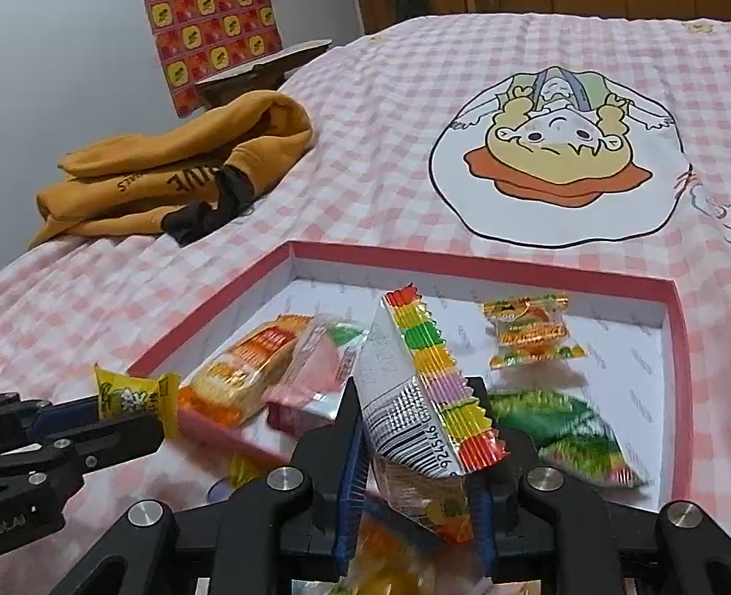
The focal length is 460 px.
Along the camera's viewing axis, the surface at (528, 490) is 71mm out.
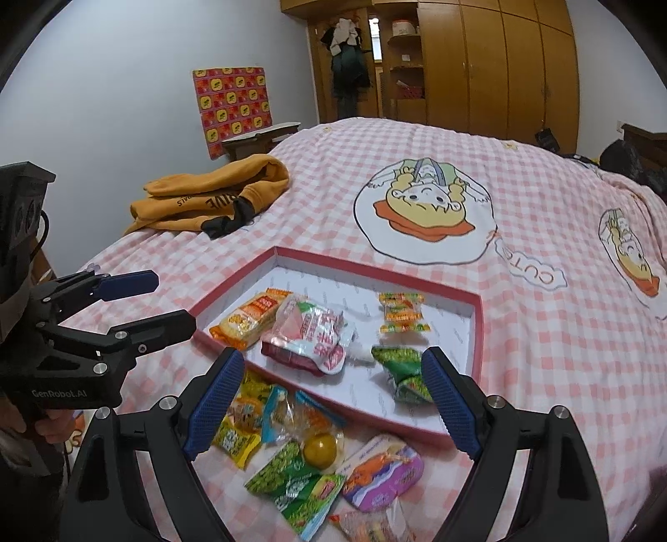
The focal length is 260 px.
Along the camera's viewing axis, the surface at (333, 408) is 175mm out.
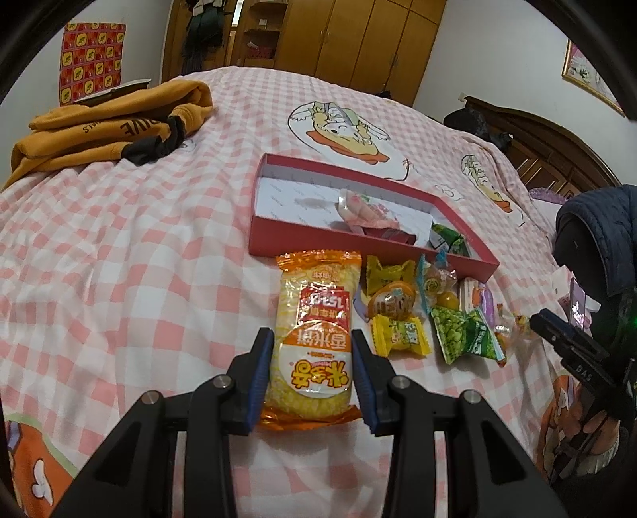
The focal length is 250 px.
Along the camera's viewing axis, the surface at (404, 143) is 578mm out.
